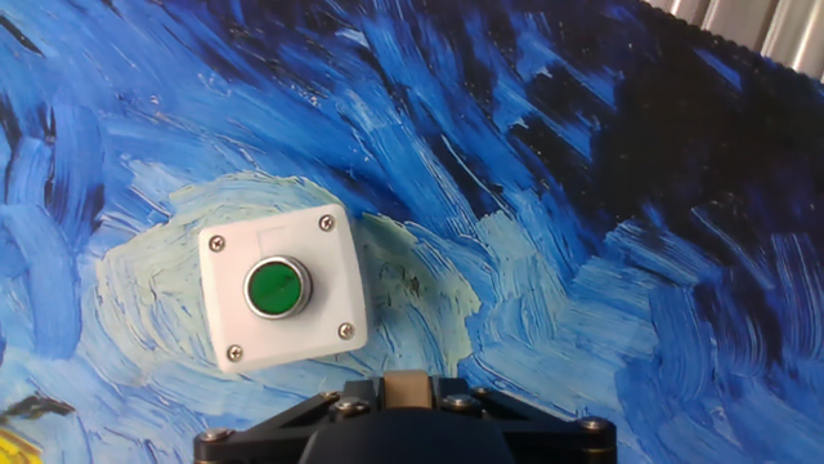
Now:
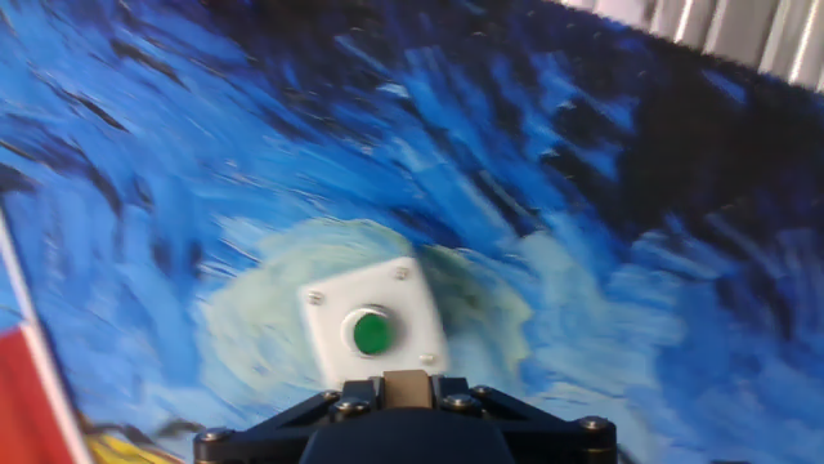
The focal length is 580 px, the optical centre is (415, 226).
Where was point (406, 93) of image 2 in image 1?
[365, 41]
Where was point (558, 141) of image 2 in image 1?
[530, 111]
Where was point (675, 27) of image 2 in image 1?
[670, 0]
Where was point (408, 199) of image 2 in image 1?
[354, 159]
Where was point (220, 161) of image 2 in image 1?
[142, 97]
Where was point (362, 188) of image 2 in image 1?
[302, 143]
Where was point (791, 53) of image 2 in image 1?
[794, 41]
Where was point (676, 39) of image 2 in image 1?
[672, 10]
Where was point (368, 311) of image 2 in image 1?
[279, 260]
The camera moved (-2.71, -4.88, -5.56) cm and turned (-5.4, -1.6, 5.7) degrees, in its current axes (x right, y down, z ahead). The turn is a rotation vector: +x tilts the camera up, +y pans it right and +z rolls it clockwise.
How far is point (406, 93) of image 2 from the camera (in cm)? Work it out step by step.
Match in image 1: (365, 41)
Lens distortion: small
With the camera's turn undone = (365, 41) rotated by (5.4, 1.6, -5.7) degrees = (358, -15)
Disparity in y = -15 - 93 = -108 px
Pixels from centre = -15 - 226 = -241 px
Depth = (focal length × move down - pixels from centre × move ahead) / disparity = (580 × (-4.88) - (-241) × (-5.56)) / (-108) = (-2830.4 - 1339.96) / (-108) = -4170.36 / (-108) = 38.6 cm
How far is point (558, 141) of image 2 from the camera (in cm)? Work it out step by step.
Match in image 1: (530, 111)
Lens distortion: small
With the camera's turn undone = (530, 111) rotated by (5.4, 1.6, -5.7) degrees = (535, 40)
Disparity in y = 40 - 141 = -101 px
Pixels from centre = 40 - 226 = -186 px
Depth = (focal length × move down - pixels from centre × move ahead) / disparity = (580 × (-4.88) - (-186) × (-5.56)) / (-101) = (-2830.4 - 1034.16) / (-101) = -3864.56 / (-101) = 38.3 cm
